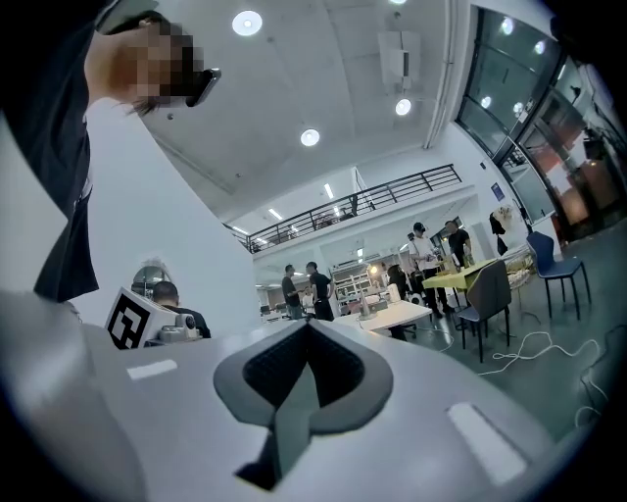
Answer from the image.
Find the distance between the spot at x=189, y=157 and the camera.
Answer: 3796 mm
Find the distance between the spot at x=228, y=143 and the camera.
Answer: 3894 mm
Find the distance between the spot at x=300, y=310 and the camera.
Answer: 2880 mm
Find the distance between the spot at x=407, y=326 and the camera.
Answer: 1970 mm
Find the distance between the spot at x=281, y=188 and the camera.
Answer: 5200 mm
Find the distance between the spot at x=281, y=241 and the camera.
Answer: 5137 mm
